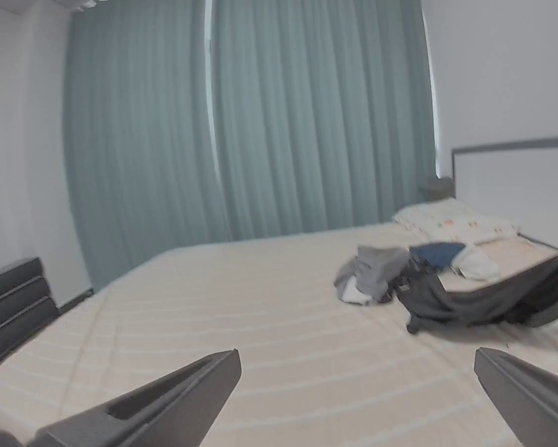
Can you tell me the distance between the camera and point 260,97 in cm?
182.5

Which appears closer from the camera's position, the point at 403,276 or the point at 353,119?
the point at 403,276

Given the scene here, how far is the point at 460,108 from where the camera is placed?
3.992 feet

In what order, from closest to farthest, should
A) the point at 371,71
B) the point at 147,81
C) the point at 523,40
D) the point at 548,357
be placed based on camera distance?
the point at 548,357 → the point at 523,40 → the point at 371,71 → the point at 147,81

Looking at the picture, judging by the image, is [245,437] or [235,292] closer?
[245,437]

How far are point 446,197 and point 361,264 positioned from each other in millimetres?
1214

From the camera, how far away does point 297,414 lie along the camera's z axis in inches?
14.77

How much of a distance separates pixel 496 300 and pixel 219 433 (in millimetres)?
550

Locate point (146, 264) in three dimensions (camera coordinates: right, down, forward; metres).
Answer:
(-0.808, 0.236, 1.534)

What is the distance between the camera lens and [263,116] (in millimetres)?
1849

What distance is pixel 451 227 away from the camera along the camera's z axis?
0.927 metres

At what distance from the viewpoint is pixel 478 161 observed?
42.53 inches

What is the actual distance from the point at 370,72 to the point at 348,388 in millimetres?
1972

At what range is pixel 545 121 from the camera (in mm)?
576

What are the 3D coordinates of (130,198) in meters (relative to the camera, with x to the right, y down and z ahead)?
(-1.282, -0.214, 2.155)

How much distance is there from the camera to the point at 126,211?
2190 mm

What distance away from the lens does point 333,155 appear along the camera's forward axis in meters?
1.819

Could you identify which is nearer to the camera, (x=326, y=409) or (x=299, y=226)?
(x=326, y=409)

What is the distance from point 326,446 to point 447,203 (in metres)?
1.487

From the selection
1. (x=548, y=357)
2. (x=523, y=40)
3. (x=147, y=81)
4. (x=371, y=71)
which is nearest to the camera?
(x=548, y=357)

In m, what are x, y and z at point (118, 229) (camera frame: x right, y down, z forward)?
(-1.453, 0.044, 2.241)

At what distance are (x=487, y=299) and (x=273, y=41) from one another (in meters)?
2.086

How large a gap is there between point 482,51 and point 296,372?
5.279ft
